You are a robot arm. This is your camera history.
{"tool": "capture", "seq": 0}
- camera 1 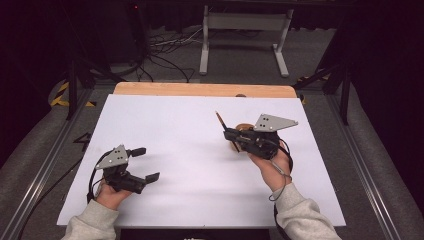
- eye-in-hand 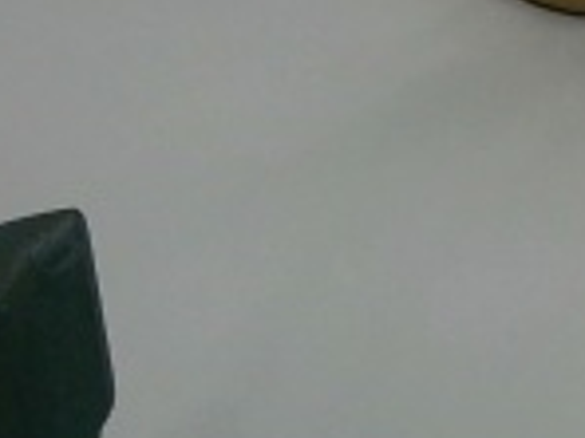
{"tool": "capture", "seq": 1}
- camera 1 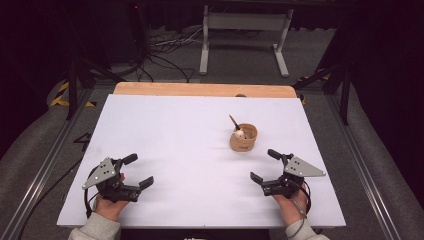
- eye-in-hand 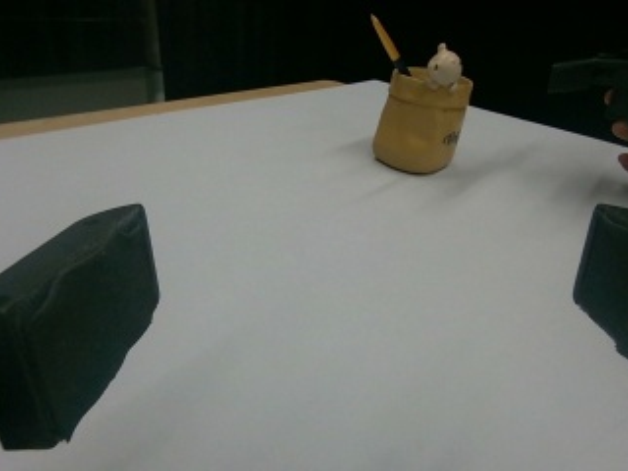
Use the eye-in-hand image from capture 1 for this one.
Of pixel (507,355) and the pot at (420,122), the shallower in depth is pixel (507,355).
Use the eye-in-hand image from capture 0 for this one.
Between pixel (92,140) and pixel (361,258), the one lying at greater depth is pixel (92,140).
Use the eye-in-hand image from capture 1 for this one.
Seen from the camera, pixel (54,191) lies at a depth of 0.297 m.
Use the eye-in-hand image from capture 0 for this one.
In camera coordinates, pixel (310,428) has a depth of 0.190 m.
